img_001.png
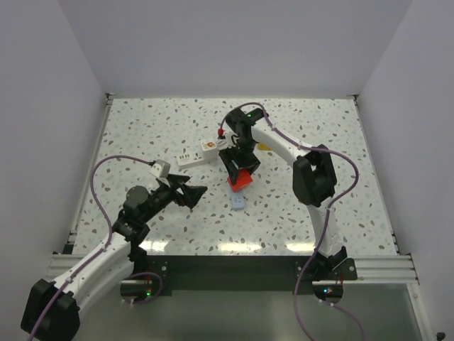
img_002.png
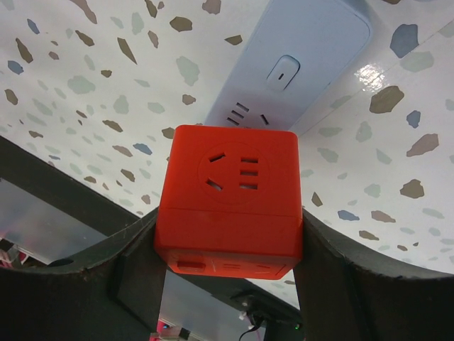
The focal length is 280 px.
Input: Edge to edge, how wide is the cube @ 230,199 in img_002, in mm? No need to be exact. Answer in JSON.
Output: {"value_mm": 58}
